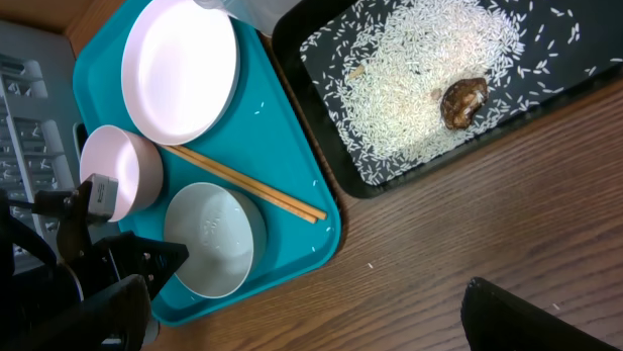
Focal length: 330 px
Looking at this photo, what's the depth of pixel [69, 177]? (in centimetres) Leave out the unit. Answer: 42.6
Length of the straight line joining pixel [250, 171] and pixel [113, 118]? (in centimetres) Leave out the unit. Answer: 25.2
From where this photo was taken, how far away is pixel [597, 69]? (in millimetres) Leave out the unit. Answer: 240
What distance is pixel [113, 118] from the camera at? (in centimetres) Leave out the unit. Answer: 46.5
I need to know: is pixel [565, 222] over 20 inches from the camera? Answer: nope
